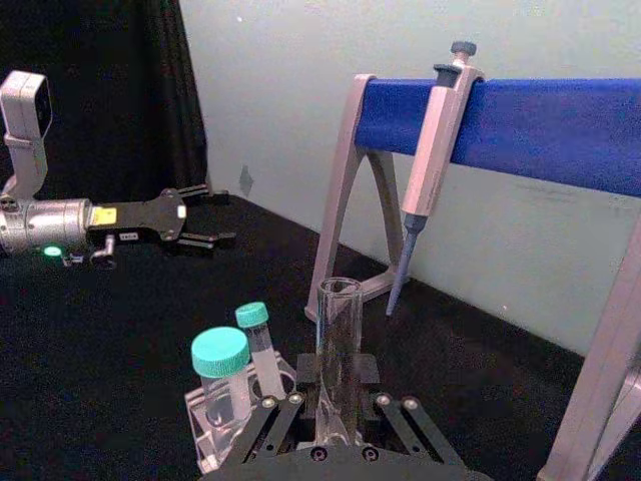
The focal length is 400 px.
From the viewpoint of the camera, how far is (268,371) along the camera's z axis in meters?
0.282

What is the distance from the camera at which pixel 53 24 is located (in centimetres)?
82.8

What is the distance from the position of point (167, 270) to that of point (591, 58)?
591 millimetres

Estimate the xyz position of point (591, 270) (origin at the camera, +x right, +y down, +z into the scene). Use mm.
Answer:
(270, 29, 386)

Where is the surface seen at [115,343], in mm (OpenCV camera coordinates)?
(-236, 119, 456)

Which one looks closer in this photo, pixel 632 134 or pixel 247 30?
pixel 632 134

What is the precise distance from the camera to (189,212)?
874 mm

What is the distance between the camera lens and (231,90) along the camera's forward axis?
861 millimetres

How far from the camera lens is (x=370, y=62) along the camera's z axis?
53.8 cm

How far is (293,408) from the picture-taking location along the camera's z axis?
0.432ft

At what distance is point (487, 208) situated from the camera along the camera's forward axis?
45.6 cm

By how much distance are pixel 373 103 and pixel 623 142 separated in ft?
0.732

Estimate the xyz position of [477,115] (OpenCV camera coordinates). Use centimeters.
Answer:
(12.6, -9.9, 31.1)

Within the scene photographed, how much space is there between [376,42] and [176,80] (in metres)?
0.637

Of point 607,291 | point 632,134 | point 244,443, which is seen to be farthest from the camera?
point 607,291

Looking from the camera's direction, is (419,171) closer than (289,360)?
Yes

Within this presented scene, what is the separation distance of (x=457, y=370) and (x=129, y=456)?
12.03 inches

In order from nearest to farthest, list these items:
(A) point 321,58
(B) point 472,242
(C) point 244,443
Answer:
(C) point 244,443 < (B) point 472,242 < (A) point 321,58

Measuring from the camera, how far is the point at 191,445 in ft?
1.066

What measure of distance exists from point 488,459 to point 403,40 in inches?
17.96

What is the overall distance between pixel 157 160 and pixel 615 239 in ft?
3.261

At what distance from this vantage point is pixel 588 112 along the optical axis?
0.252m

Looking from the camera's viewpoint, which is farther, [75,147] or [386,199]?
[75,147]
